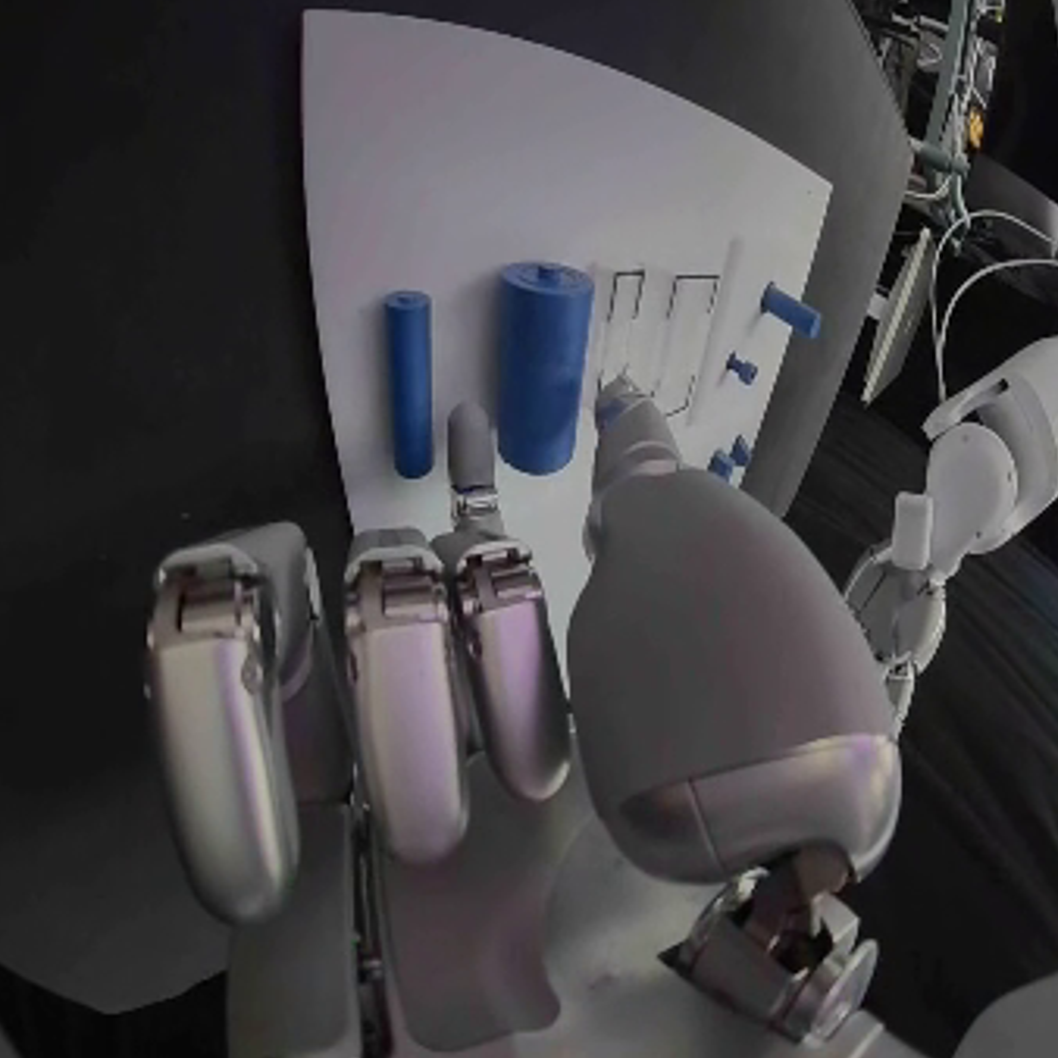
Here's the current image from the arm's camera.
Determine the physical width of the wide cylinder at (546, 358).

3.0 cm.

If I'm looking through this camera, how far away is the thin cylinder at (408, 380)?

12.1 cm.

